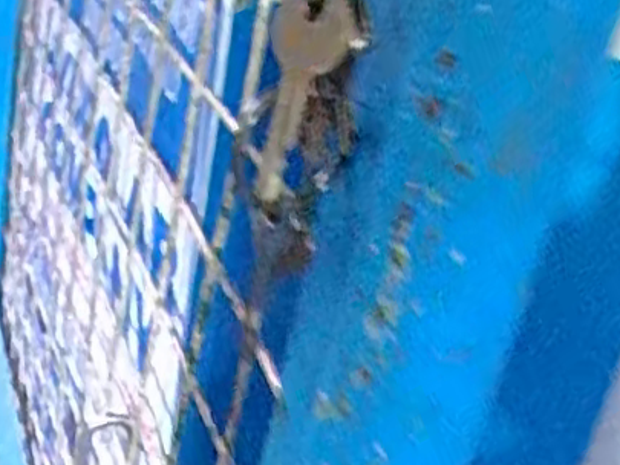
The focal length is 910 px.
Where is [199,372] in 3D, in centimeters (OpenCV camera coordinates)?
(-4.4, 5.6, 36.5)

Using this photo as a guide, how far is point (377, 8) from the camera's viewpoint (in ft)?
0.677

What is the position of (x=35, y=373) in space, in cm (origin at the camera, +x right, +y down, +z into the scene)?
(-23.2, 12.0, 77.7)

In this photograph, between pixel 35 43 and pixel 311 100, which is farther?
pixel 35 43

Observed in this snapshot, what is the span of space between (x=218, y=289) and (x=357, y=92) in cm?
14.9

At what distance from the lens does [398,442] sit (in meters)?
0.211

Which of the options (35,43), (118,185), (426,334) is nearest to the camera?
(426,334)

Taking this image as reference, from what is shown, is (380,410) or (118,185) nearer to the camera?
(380,410)

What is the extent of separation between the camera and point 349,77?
211 millimetres

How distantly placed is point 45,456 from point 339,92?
24.70 inches

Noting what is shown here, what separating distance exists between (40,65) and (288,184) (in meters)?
0.595

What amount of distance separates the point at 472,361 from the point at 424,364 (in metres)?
0.014

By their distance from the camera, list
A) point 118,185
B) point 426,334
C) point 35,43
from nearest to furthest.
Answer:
point 426,334, point 118,185, point 35,43

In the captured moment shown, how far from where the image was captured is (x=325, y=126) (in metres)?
0.216

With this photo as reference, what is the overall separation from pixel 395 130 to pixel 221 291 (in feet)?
0.434

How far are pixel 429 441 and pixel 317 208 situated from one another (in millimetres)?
64

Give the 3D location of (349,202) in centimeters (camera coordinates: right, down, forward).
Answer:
(1.0, -0.8, 23.9)

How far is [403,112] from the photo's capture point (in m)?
0.231

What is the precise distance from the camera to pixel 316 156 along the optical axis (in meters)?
0.220

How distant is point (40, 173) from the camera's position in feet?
2.490

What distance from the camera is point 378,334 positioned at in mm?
205

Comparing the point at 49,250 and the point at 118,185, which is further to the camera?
the point at 49,250

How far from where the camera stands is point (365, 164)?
0.767 feet
